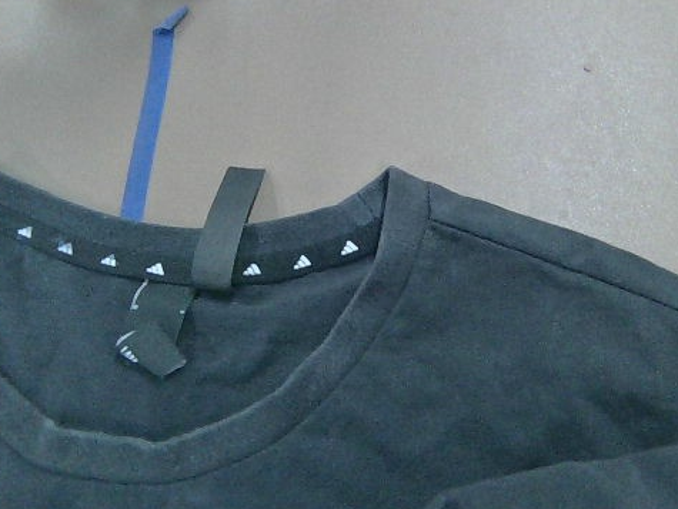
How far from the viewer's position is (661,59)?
273mm

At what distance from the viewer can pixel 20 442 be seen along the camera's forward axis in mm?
242

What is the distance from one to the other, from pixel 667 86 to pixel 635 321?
0.104 m

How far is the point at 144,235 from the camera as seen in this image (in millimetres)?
265

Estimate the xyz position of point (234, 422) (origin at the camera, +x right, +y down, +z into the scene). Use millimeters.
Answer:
(-37, 60, 236)

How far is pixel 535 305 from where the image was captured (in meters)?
0.241

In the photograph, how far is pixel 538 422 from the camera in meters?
0.224

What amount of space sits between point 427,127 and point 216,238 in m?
0.098

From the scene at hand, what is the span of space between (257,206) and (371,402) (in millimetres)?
93

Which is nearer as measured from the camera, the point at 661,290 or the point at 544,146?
the point at 661,290

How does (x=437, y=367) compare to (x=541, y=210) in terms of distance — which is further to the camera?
(x=541, y=210)

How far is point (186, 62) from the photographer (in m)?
0.297

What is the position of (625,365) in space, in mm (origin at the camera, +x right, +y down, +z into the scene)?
(100, 39, 229)

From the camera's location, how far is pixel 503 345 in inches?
9.32

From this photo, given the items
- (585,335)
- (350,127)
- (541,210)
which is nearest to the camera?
(585,335)

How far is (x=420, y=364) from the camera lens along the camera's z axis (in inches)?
9.35

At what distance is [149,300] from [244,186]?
59mm

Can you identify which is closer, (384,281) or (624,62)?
(384,281)

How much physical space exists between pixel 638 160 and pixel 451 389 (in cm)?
11.9

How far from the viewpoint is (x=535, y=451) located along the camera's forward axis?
21.8 centimetres

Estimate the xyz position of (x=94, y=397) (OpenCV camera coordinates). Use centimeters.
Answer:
(-9.1, 5.3, 24.7)

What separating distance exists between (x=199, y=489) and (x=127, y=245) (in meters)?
0.099

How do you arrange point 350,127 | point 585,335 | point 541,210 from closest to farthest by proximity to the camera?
point 585,335 → point 541,210 → point 350,127
